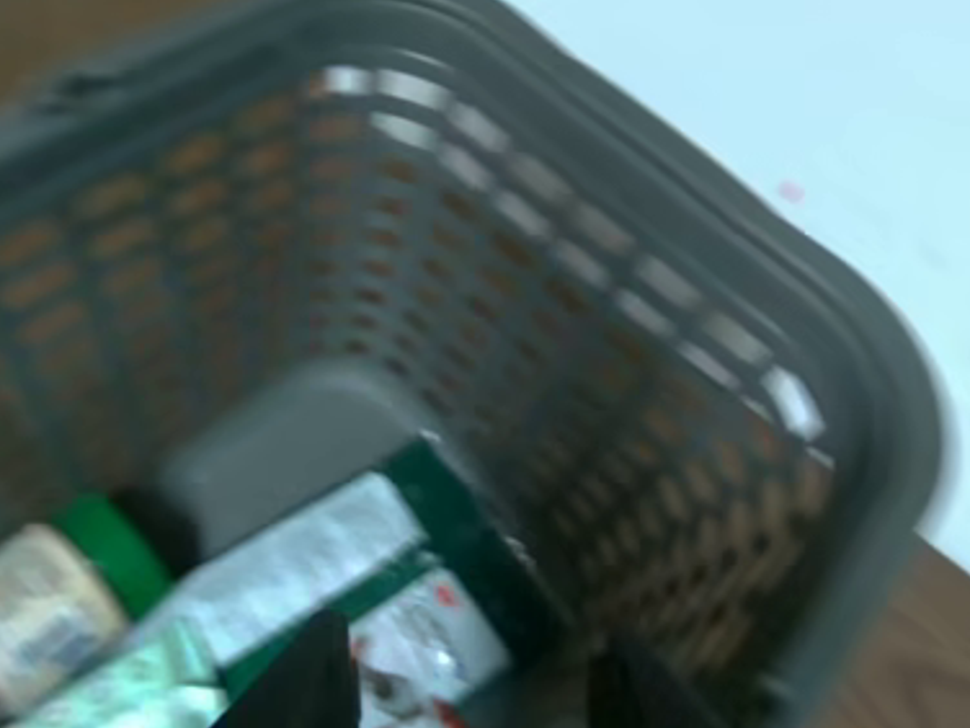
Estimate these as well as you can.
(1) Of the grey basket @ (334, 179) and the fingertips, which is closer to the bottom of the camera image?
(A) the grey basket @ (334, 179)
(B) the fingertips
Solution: (B) the fingertips
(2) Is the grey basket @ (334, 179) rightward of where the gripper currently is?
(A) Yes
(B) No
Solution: (B) No
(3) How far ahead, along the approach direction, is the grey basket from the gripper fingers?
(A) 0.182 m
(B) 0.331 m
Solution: (B) 0.331 m
